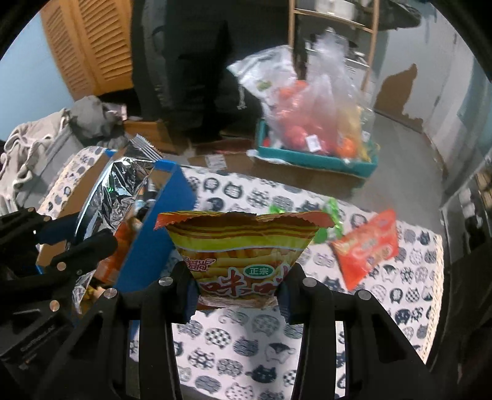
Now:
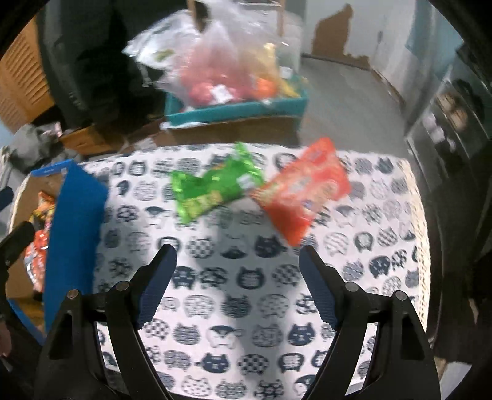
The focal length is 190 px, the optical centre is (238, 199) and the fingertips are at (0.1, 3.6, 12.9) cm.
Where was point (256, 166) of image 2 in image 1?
[340, 221]
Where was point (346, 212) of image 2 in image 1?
[389, 270]
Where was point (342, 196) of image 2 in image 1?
[390, 257]
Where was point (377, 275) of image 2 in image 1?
[399, 323]
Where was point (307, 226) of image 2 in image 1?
[362, 276]
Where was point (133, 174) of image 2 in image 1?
[228, 195]
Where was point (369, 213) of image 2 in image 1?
[405, 274]
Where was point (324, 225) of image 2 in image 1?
[373, 277]
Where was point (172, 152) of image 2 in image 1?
[269, 187]
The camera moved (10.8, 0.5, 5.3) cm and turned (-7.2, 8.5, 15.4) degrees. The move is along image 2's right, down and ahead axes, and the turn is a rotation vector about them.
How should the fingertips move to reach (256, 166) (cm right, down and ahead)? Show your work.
Same point in image 1: (340, 221)
Lens distortion: too large to triangulate
Depth by eye: about 27.5 cm
Right of the camera = (x - centre x) * depth / focal length = (256 - 238) * 27.5 / 190 = 2.6 cm
Down from the camera = (y - centre y) * depth / focal length = (166 - 199) * 27.5 / 190 = -4.8 cm
From the fingertips = (right, down, depth) - fingertips = (2.6, -4.8, 27.5) - (0.1, 3.6, 12.9) = (2.5, -8.4, 14.6) cm
Between the fingers? no
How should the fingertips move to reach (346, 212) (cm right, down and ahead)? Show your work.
Same point in image 1: (389, 270)
Lens distortion: too large to triangulate
Depth by eye: about 27.3 cm
Right of the camera: about 17.6 cm
Down from the camera: about 2.2 cm
From the fingertips = (right, down, depth) - fingertips = (17.6, 2.2, 27.3) - (0.1, 3.6, 12.9) = (17.5, -1.4, 14.4) cm
Between the fingers? no
